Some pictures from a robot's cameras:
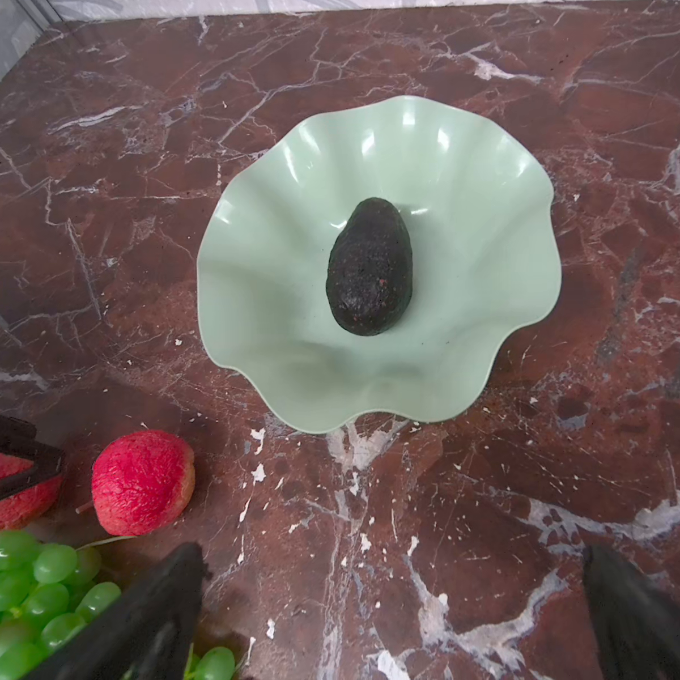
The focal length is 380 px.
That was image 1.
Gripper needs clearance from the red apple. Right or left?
right
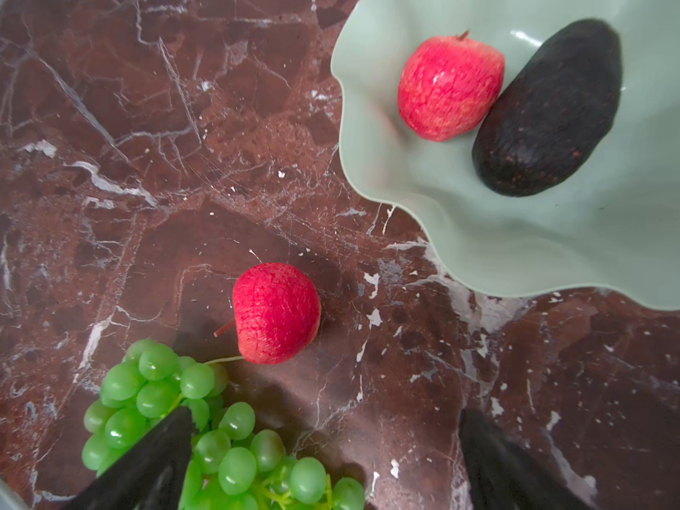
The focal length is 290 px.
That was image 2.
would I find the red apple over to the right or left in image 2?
right
